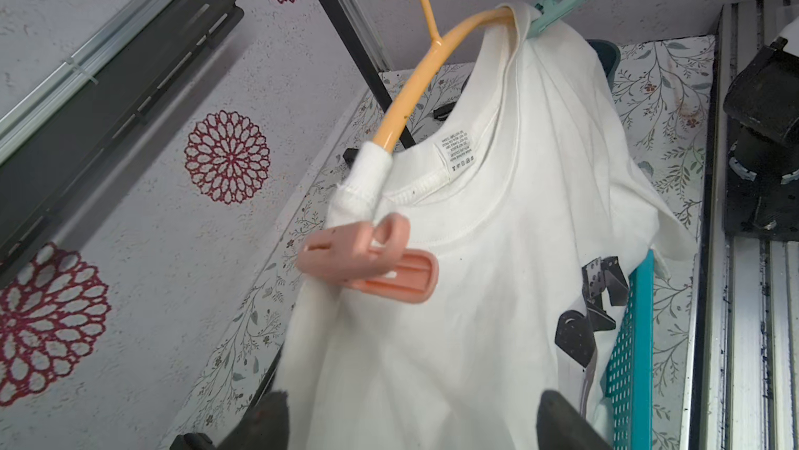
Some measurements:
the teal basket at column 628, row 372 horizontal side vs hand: right
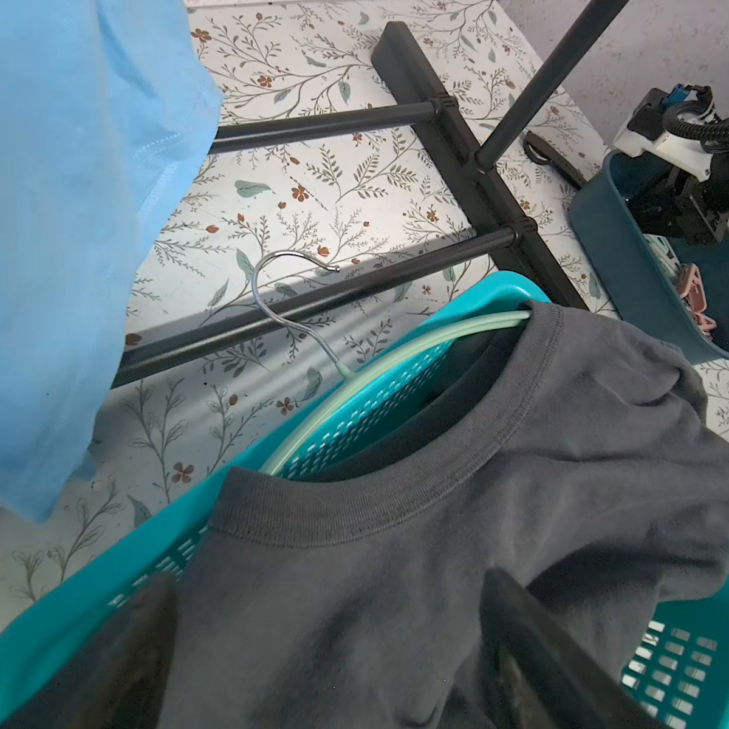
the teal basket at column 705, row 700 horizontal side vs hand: right
